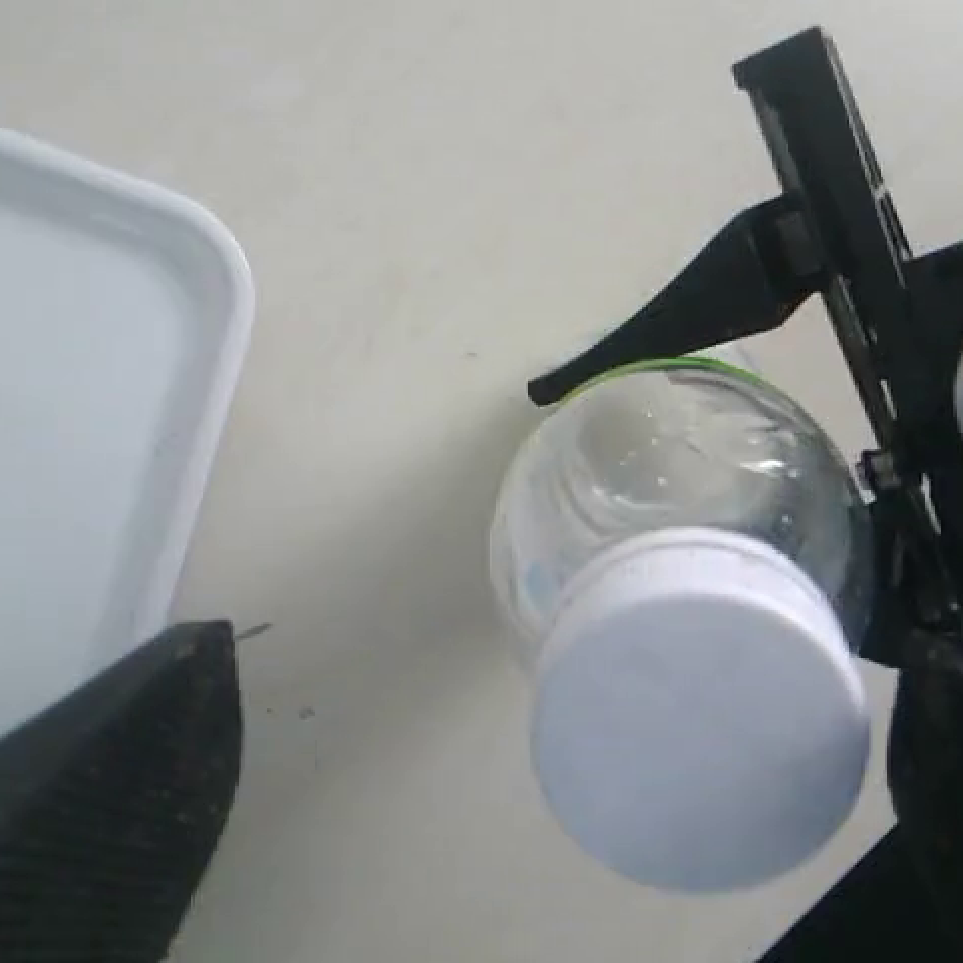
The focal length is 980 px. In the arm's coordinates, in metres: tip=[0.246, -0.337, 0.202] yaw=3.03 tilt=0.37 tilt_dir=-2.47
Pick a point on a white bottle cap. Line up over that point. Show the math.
White bottle cap: pixel (703, 723)
Spot straight below the gripper: (577, 695)
Offset right in the image ≈ 0.015 m
Offset up in the image ≈ -0.003 m
Image right, in the arm's axes = (cos(yaw), sin(yaw)) = (cos(3.03), sin(3.03)) = (-0.994, 0.111)
Image up, in the arm's axes = (-sin(yaw), cos(yaw)) = (-0.111, -0.994)
Move = offset right × image right + offset up × image up = 0.015 × (-0.994, 0.111) + (-0.003) × (-0.111, -0.994) = (-0.015, 0.005) m
New position = tip + move = (0.246, -0.337) + (-0.015, 0.005) = (0.231, -0.332) m
Distance to move = √((-0.015)² + 0.005²) = 0.016 m
Already lined up (within 0.02 m)? 0.016 < 0.02, so yes
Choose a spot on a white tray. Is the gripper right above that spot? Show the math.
White tray: pixel (93, 295)
Spot straight below the gripper: (577, 695)
Offset right in the image ≈ -0.091 m
Offset up in the image ≈ 0.054 m
Image right, in the arm's axes = (cos(yaw), sin(yaw)) = (cos(3.03), sin(3.03)) = (-0.994, 0.111)
Image up, in the arm's axes = (-sin(yaw), cos(yaw)) = (-0.111, -0.994)
Move = offset right × image right + offset up × image up = -0.091 × (-0.994, 0.111) + 0.054 × (-0.111, -0.994) = (0.084, -0.064) m
New position = tip + move = (0.246, -0.337) + (0.084, -0.064) = (0.330, -0.401) m
Distance to move = √(0.084² + (-0.064)²) = 0.106 m
Lined up (within 0.02 m)? 0.106 ≥ 0.02, so no
